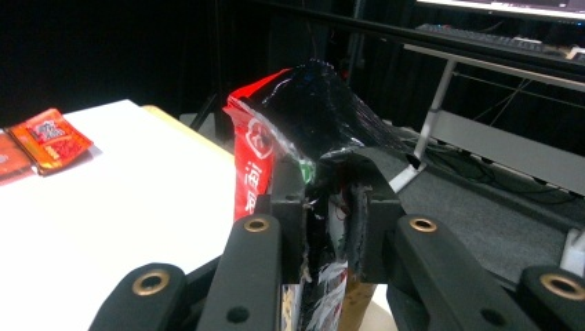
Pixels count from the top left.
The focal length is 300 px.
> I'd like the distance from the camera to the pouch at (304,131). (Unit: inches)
3.6
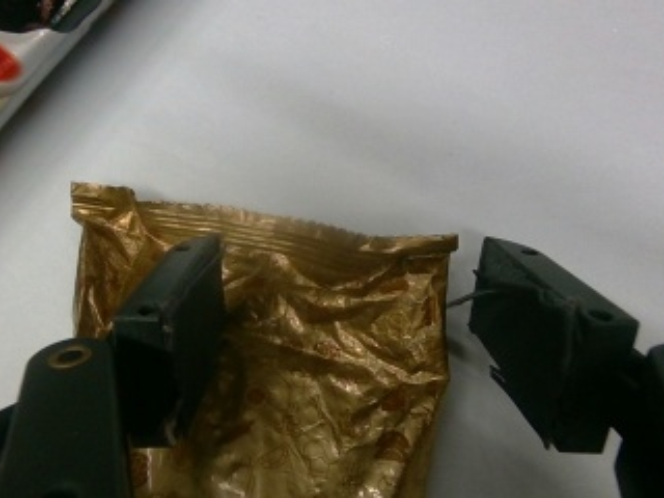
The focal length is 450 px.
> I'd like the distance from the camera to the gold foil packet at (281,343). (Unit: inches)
3.2
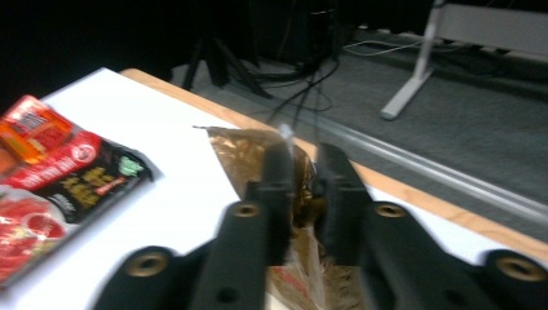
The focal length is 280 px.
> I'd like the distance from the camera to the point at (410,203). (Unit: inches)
11.9
